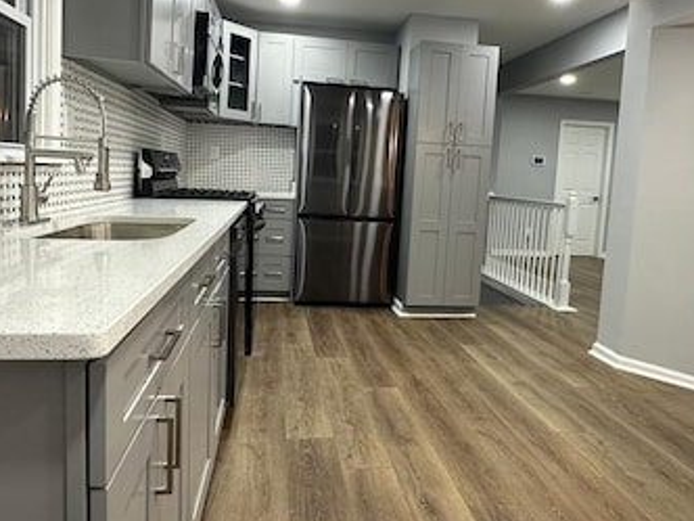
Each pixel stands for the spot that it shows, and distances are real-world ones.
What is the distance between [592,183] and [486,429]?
21.5ft

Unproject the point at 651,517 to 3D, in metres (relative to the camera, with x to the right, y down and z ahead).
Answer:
(1.06, 0.89, 2.01)

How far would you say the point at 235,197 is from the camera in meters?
3.39

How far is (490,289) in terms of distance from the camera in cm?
611

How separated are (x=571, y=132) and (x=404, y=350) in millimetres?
5630

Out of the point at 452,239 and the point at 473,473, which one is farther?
the point at 452,239

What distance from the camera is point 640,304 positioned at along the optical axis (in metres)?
3.42

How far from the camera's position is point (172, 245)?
1.40 metres

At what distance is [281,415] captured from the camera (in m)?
2.63

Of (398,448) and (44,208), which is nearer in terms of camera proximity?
(44,208)

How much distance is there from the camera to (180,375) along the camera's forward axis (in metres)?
1.28

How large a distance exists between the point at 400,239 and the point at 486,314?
98cm

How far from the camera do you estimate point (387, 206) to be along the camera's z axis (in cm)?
459

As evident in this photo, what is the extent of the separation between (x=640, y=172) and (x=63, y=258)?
10.5 ft

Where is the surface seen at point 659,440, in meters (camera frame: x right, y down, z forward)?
(1.43, 0.81, 2.62)

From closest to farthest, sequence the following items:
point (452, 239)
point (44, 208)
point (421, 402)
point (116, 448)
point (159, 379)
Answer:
point (116, 448)
point (159, 379)
point (44, 208)
point (421, 402)
point (452, 239)

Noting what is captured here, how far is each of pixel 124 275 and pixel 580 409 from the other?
2.57 m

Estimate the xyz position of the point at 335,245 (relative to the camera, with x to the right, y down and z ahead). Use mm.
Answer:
(-94, -140, 4614)

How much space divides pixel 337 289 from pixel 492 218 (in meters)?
2.54

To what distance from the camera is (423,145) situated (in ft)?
14.3

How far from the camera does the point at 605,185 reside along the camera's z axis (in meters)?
8.17

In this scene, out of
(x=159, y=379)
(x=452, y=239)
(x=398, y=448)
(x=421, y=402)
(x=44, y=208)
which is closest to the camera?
(x=159, y=379)

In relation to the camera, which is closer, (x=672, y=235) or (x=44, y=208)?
(x=44, y=208)
